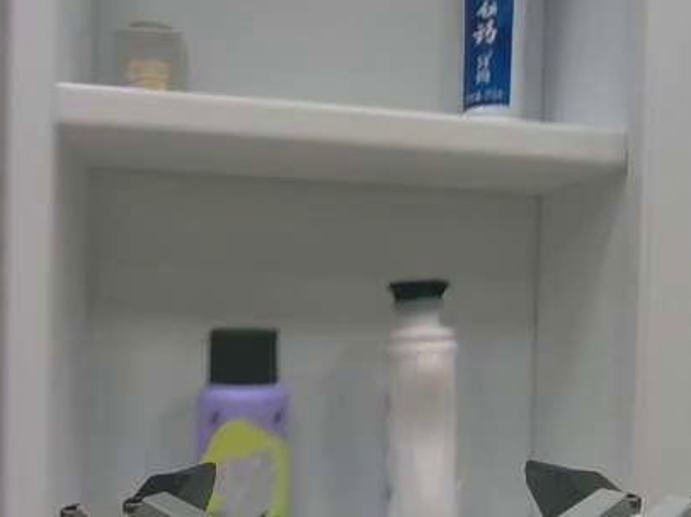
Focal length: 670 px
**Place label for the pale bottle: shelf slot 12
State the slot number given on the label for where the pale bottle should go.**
The pale bottle should go in shelf slot 12.

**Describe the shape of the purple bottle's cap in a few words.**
A short, upright cylinder

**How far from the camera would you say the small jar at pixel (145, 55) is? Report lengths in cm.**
It's about 32.2cm away.

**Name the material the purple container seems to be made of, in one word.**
Plastic

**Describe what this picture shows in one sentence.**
A gripper faces a white shelf unit holding a purple bottle and a pale bottle with dark caps, with a small jar and a blue and white container on the shelf above.

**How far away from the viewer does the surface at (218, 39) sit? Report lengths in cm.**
That's 36.3cm.

